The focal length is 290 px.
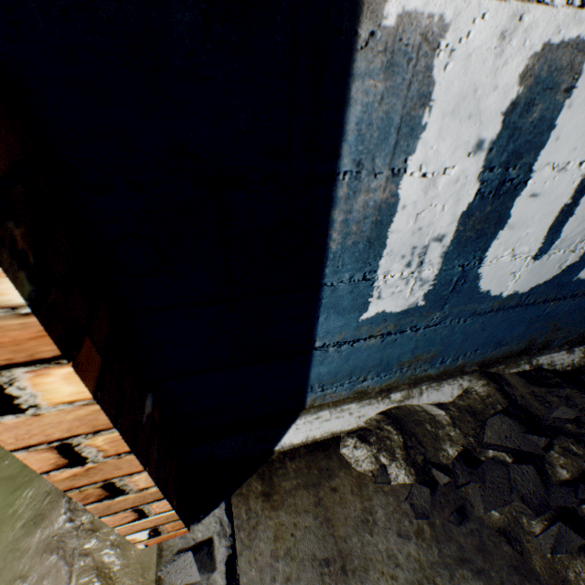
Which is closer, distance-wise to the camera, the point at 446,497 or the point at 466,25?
the point at 466,25

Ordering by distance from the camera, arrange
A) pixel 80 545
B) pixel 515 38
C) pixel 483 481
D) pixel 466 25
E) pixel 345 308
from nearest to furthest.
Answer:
pixel 466 25
pixel 515 38
pixel 345 308
pixel 80 545
pixel 483 481

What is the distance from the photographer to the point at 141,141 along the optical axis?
558 mm

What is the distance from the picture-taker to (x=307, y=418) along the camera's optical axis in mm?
1415

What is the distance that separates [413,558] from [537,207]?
1363mm

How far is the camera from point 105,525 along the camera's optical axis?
1.15 metres

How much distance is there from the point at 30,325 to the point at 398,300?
101 centimetres

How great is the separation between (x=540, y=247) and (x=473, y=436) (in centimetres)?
97

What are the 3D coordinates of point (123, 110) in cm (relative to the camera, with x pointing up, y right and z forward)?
(33, -30, 52)

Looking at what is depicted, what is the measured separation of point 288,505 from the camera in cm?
124

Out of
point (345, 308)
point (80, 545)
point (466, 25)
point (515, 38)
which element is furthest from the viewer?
point (80, 545)

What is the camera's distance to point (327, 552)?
113 cm

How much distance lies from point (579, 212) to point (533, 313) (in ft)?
1.86

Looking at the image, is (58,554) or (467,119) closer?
(467,119)

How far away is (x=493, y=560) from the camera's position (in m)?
1.14

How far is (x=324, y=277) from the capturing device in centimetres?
91

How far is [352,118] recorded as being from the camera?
25.0 inches

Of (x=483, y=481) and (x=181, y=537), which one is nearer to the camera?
(x=181, y=537)

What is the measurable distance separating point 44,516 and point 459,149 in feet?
6.52

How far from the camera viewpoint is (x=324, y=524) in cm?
120

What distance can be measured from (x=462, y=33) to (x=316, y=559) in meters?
1.65

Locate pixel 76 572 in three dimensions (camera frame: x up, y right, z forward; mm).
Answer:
(-998, -770, 1042)

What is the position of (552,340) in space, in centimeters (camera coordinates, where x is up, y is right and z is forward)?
(-28, 152, 171)
